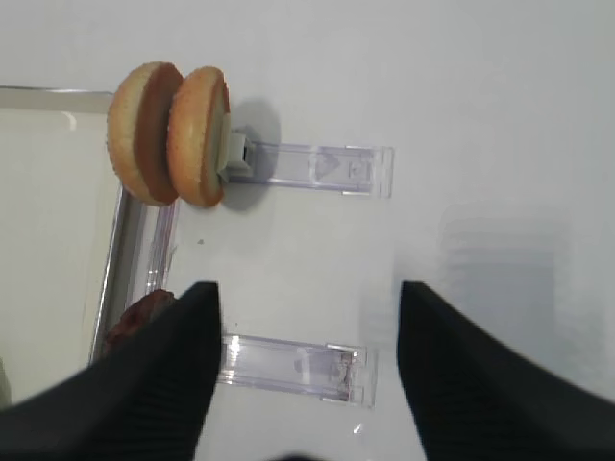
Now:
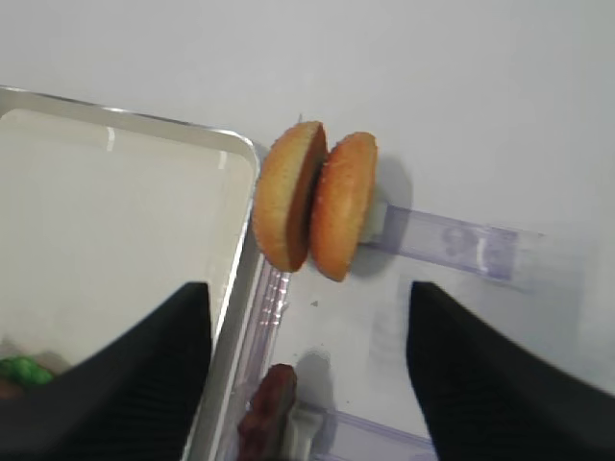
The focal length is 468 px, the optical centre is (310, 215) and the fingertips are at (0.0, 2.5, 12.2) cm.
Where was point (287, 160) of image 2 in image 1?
[128, 92]
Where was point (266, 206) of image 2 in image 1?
[114, 137]
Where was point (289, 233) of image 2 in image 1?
[141, 160]
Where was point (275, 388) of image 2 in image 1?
[145, 305]
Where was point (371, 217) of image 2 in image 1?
[225, 144]
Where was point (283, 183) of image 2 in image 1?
[125, 112]
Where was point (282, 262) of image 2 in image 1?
[144, 192]
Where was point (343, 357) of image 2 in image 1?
[230, 285]
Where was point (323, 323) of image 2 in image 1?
[211, 258]
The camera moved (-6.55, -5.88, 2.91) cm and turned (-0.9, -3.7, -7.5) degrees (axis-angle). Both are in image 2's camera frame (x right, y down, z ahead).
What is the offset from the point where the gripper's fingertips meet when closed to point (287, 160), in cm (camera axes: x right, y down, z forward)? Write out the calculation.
In image 1: (128, 92)
Lens distortion: small
With the camera's turn undone = (128, 92) rotated by (0.9, 3.7, 7.5) degrees = (179, 66)
Disparity in x = 179 − 287 = -108 px
Pixels from centre = 179 − 310 = -131 px
Depth = (focal length × move right − pixels from centre × move ahead) / disparity = (468 × (-6.55) − (-131) × 2.91) / (-108) = (-3065.4 − (-381.21)) / (-108) = -2684.19 / (-108) = 24.9 cm
Right of the camera = (x − centre x) × depth / focal length = (287 − 310) × 24.9 / 468 = -1.2 cm
Down from the camera = (y − centre y) × depth / focal length = (160 − 215) × 24.9 / 468 = -2.9 cm
Offset = (right, down, depth) − fingertips = (-1.2, -2.9, 24.9) − (0.0, 2.5, 12.2) = (-1.2, -5.4, 12.7) cm
Is that point where the fingertips would close? no
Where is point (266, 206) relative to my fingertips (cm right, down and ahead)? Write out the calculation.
In image 1: (114, 137)
Lens distortion: small
With the camera's turn undone = (114, 137) rotated by (0.9, 3.7, 7.5) degrees = (160, 109)
Disparity in x = 160 − 266 = -106 px
Pixels from centre = 160 − 310 = -150 px
Depth = (focal length × move right − pixels from centre × move ahead) / disparity = (468 × (-6.55) − (-150) × 2.91) / (-106) = (-3065.4 − (-436.5)) / (-106) = -2628.9 / (-106) = 24.8 cm
Right of the camera = (x − centre x) × depth / focal length = (266 − 310) × 24.8 / 468 = -2.3 cm
Down from the camera = (y − centre y) × depth / focal length = (206 − 215) × 24.8 / 468 = -0.5 cm
Offset = (right, down, depth) − fingertips = (-2.3, -0.5, 24.8) − (0.0, 2.5, 12.2) = (-2.3, -3.0, 12.6) cm
Is that point where the fingertips would close? no
